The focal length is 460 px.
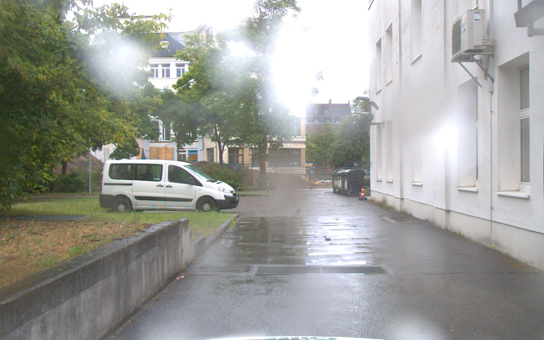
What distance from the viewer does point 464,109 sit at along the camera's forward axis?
35.0ft

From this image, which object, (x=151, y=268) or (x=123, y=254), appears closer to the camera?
(x=123, y=254)

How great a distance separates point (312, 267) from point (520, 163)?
14.7 ft

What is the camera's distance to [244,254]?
8.77 m

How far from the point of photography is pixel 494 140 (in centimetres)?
883

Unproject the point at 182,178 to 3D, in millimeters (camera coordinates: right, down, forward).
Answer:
(-3269, 373, 15922)

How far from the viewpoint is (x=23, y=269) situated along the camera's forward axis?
12.0ft

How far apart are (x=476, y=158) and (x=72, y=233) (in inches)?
337

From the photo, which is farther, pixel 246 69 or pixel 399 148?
pixel 246 69

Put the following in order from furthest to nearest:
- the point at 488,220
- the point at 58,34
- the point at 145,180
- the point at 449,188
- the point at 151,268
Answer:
the point at 145,180, the point at 449,188, the point at 488,220, the point at 58,34, the point at 151,268

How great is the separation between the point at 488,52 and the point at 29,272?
8.43 meters

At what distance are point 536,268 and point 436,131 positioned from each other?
17.7ft

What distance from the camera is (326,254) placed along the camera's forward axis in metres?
8.76

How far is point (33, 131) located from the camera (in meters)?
6.36

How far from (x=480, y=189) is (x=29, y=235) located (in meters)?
8.25

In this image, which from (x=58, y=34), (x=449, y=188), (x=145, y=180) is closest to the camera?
(x=58, y=34)

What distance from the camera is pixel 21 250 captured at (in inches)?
166

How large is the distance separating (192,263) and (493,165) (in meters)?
5.95

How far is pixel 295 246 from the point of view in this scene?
9.73m

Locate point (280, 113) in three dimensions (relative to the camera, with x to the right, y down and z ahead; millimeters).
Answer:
(317, -3845, 34374)

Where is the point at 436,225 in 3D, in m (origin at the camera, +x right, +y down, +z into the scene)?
(4.15, 1.43, 11.87)

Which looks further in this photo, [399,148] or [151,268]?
[399,148]

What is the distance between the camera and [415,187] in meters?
14.3
